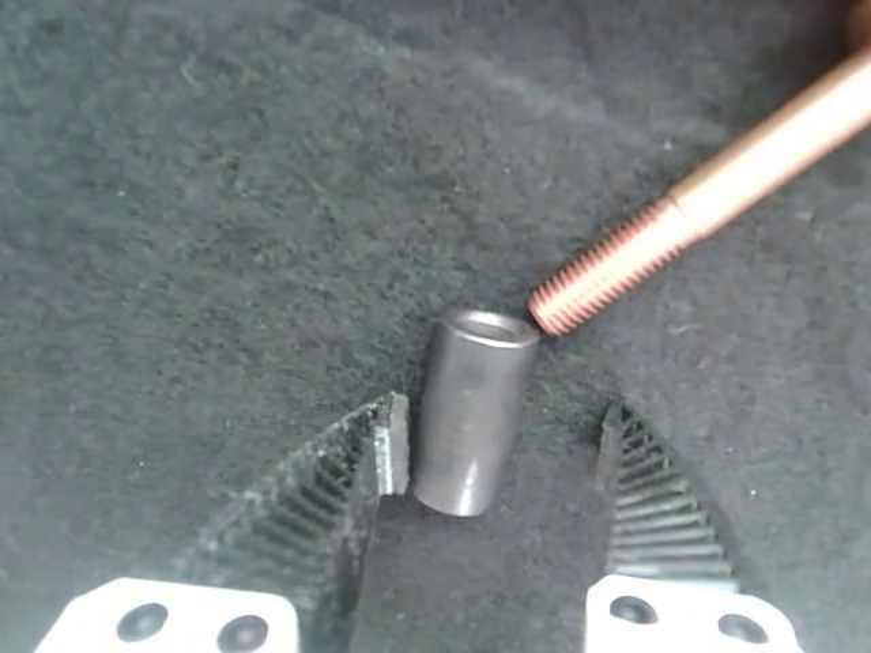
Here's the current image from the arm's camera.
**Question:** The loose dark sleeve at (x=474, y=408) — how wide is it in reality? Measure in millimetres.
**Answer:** Something like 19 mm.

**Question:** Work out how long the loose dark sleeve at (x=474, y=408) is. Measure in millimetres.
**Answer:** 39 mm end to end.

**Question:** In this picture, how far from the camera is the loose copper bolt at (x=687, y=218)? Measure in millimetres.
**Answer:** Somewhere near 103 mm.

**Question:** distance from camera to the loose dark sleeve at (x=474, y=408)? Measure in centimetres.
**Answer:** Its depth is about 11.1 cm.

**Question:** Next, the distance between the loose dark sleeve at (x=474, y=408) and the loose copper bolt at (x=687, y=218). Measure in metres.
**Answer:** approx 0.049 m

